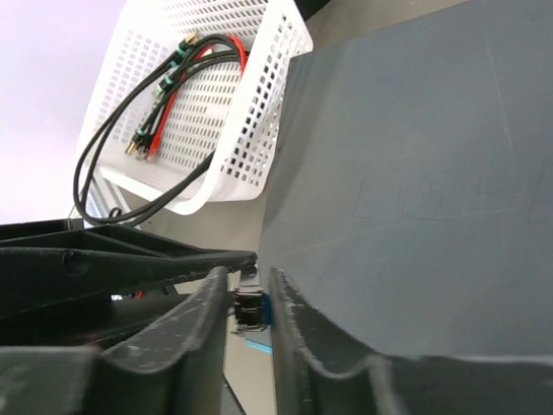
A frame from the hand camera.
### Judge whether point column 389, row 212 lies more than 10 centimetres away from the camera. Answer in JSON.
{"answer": true}

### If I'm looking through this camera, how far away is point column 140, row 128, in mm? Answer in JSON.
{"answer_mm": 608}

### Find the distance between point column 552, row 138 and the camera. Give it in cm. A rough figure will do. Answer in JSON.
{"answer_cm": 25}

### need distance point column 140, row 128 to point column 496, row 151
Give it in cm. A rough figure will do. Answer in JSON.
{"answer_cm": 50}

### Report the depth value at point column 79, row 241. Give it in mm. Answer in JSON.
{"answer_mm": 173}

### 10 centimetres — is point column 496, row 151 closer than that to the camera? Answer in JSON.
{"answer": false}

